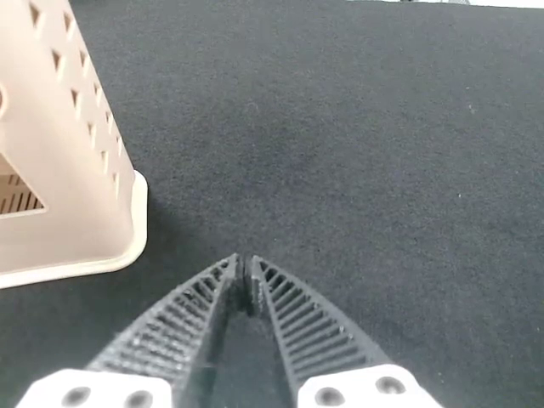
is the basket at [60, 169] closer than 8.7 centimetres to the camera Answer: No.
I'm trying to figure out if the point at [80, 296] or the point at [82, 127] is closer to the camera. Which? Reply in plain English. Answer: The point at [82, 127] is closer.
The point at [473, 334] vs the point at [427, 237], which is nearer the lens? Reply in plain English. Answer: The point at [473, 334], I think.
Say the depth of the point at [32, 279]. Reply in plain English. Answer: Approximately 19.6 centimetres.
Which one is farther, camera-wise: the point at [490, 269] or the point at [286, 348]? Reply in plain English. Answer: Probably the point at [490, 269].
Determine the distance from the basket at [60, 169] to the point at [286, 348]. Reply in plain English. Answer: Estimated: 10.3 centimetres.
